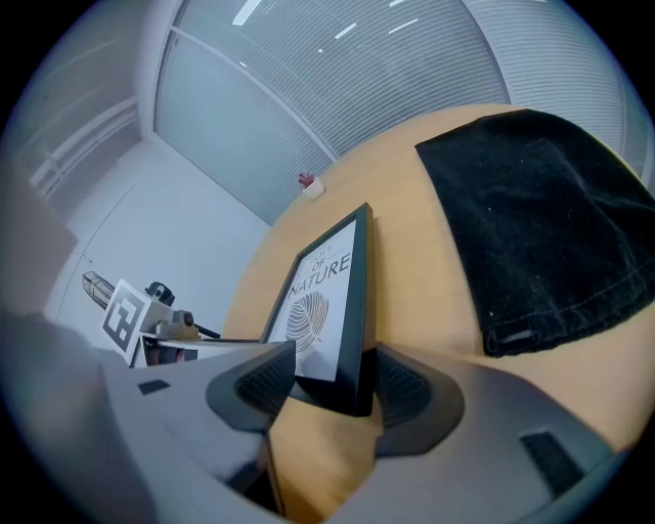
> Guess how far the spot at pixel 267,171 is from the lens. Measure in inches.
43.4 inches
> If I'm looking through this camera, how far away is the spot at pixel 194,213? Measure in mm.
1195 millimetres
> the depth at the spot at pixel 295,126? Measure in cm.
77.2 centimetres
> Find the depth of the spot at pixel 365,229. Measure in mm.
137 millimetres
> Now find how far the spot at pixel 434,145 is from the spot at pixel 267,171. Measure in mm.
1261 millimetres
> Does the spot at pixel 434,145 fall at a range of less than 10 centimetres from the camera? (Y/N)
N
